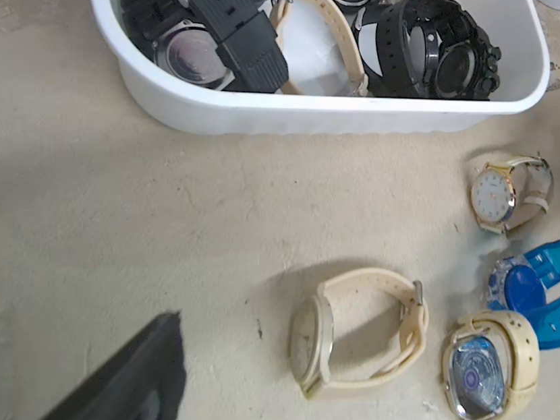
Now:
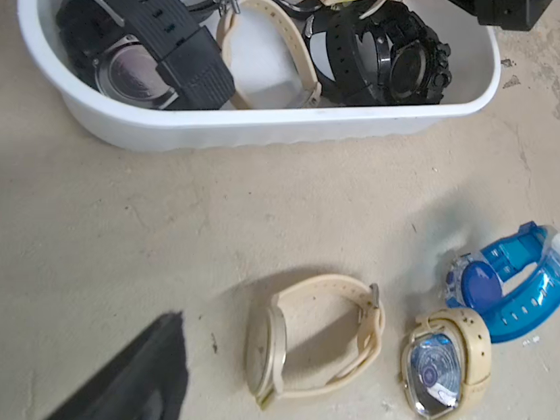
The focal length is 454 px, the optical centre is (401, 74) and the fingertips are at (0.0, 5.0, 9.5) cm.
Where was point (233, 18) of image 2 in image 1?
[285, 7]
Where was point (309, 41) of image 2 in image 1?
[358, 33]
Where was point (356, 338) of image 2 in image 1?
[399, 335]
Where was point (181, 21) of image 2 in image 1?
[241, 4]
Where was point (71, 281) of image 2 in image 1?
[125, 257]
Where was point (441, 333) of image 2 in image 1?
[484, 336]
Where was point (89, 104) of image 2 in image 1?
[153, 81]
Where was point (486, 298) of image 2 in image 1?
[527, 305]
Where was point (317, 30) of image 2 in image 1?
[368, 21]
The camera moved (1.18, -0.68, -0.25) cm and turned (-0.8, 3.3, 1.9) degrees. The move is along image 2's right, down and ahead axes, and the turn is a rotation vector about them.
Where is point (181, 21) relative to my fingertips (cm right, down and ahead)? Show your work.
Match in image 1: (241, 4)
Lens distortion: small
Without the rotation = (241, 4) rotated by (0.8, -3.3, -1.9) degrees = (208, 2)
Disparity in x = 208 - 181 = 27 px
Pixels from centre = 208 - 401 = -193 px
Depth = (focal length * move right - pixels from centre * move ahead) / disparity = (454 * 1.18 - (-193) * (-0.25)) / 27 = (535.72 - 48.25) / 27 = 487.47 / 27 = 18.1 cm
Right of the camera = (x - centre x) * depth / focal length = (181 - 401) * 18.1 / 454 = -8.8 cm
Down from the camera = (y - centre y) * depth / focal length = (21 - 74) * 18.1 / 454 = -2.1 cm
From the fingertips = (right, down, depth) - fingertips = (-8.8, -2.1, 18.1) - (0.0, 5.0, 9.5) = (-8.8, -7.1, 8.6) cm
Between the fingers? no
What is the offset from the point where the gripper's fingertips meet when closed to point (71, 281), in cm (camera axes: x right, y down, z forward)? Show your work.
Match in image 1: (125, 257)
Lens distortion: small
Without the rotation = (125, 257) rotated by (0.8, -3.3, -1.9) degrees = (96, 266)
Disparity in x = 96 - 71 = 25 px
Pixels from centre = 96 - 401 = -305 px
Depth = (focal length * move right - pixels from centre * move ahead) / disparity = (454 * 1.18 - (-305) * (-0.25)) / 25 = (535.72 - 76.25) / 25 = 459.47 / 25 = 18.4 cm
Right of the camera: about -13.4 cm
Down from the camera: about 7.9 cm
From the fingertips = (right, down, depth) - fingertips = (-13.4, 7.9, 18.4) - (0.0, 5.0, 9.5) = (-13.4, 2.9, 8.9) cm
Between the fingers? no
